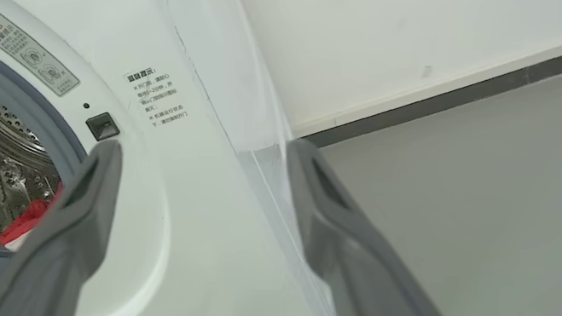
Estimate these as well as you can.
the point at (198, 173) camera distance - 347 millimetres
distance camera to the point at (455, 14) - 904 millimetres
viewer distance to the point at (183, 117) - 316 millimetres
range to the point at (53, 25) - 266 millimetres
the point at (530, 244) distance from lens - 705 millimetres
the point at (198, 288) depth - 430 millimetres
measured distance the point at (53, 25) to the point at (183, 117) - 115 millimetres
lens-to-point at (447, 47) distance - 942 millimetres
